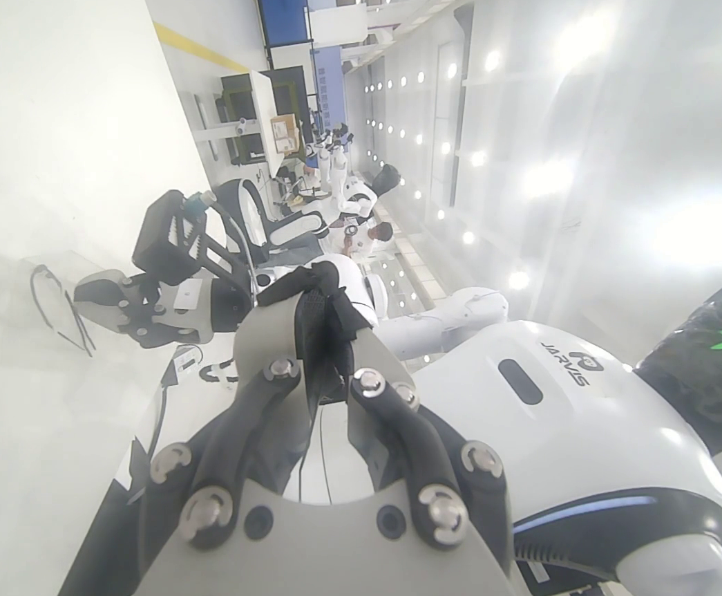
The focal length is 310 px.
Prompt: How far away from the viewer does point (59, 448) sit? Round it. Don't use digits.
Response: Twenty-five centimetres.

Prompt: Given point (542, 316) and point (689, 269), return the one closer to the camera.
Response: Point (689, 269).

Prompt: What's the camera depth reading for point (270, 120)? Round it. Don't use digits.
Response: Two hundred eleven centimetres.

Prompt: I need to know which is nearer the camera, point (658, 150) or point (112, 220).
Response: Point (112, 220).

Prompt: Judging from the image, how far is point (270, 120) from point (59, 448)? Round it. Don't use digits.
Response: Two hundred thirty-four centimetres.

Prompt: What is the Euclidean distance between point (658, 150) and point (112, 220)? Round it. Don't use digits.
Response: Three hundred ninety-five centimetres.

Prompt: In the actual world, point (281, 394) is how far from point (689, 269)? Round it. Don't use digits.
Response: Three hundred eighty-nine centimetres.

